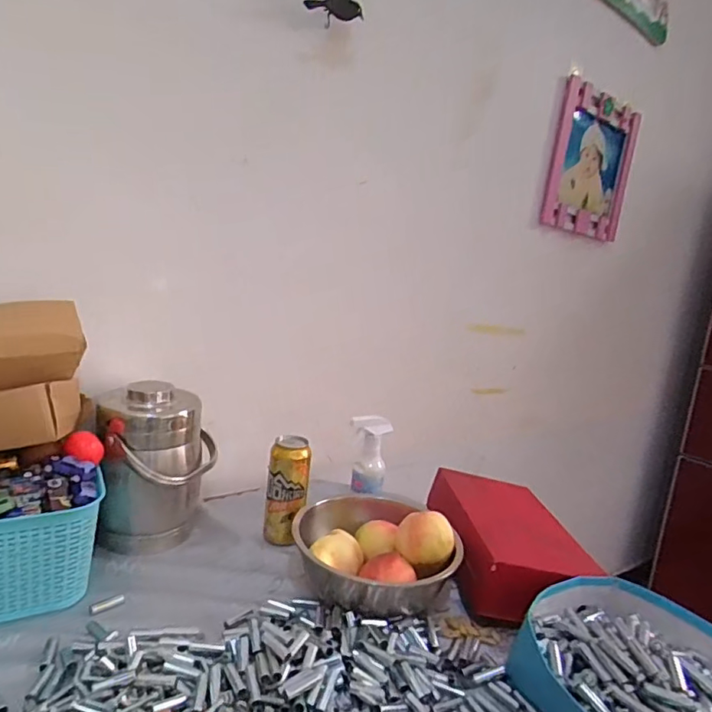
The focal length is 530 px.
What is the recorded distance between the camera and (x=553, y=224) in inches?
53.99

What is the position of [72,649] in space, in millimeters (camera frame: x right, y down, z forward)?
(-313, 324, 582)

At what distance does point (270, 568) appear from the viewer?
777 millimetres

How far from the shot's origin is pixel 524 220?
1391 mm

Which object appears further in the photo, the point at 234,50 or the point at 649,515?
the point at 649,515

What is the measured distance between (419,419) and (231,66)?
951 mm

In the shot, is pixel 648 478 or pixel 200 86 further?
pixel 648 478

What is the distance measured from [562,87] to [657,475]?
1.547 m

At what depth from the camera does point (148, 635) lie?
1.954 ft

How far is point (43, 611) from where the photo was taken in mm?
636

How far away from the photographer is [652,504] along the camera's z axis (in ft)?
7.021

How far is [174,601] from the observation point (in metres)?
0.695

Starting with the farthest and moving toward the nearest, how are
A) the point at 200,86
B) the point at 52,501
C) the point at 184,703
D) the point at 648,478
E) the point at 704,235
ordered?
the point at 648,478 > the point at 704,235 > the point at 200,86 > the point at 52,501 > the point at 184,703

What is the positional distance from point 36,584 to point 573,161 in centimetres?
143.2

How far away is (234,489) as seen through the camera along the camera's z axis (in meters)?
1.015

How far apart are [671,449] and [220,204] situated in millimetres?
1896

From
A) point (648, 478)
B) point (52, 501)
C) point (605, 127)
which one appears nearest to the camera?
point (52, 501)

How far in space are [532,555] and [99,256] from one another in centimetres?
81.0

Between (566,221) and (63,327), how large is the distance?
3.990ft

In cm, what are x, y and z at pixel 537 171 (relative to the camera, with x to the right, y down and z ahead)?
(45.8, -46.3, 132.8)

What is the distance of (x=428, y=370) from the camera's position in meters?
1.481

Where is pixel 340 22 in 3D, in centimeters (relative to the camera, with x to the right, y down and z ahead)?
(-2.6, -55.4, 87.6)
